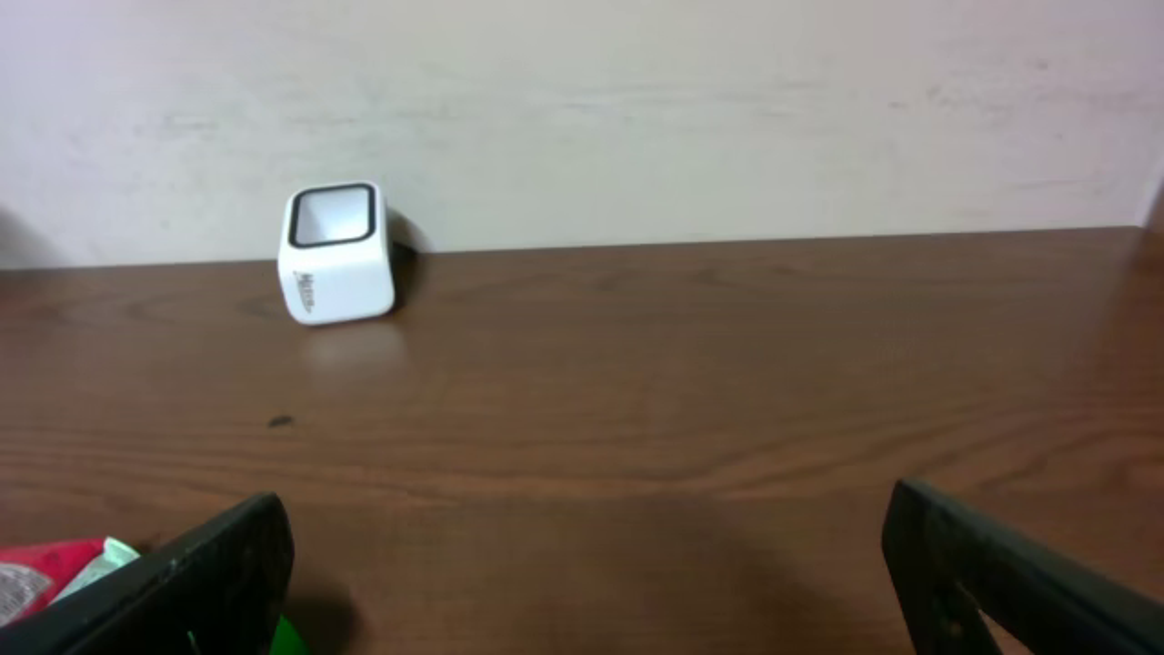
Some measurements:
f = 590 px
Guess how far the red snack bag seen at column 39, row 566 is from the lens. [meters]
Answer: Approximately 0.266 meters.
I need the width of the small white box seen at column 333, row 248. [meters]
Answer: About 0.086 meters across.
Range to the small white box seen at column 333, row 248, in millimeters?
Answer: It's 471 millimeters away.
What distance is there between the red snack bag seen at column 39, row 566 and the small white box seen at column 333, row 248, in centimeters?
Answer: That's roughly 27.2 centimeters.
